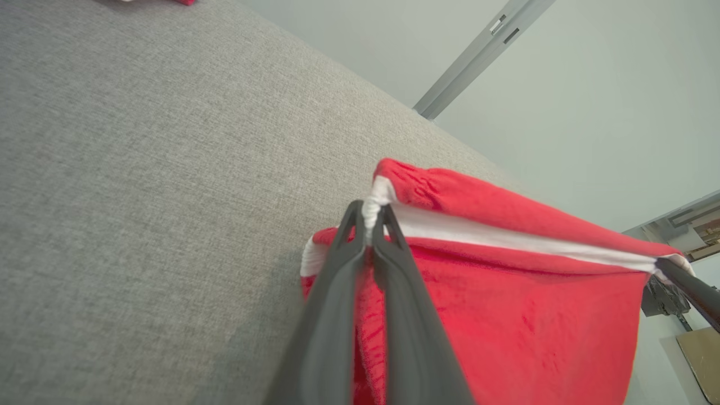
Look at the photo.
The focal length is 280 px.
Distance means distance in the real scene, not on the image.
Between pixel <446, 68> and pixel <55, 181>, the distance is 65.3 cm.
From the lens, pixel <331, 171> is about 19.3 cm away.
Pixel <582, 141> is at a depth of 74.3 cm.
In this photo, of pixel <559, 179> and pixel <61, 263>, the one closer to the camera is pixel <61, 263>.
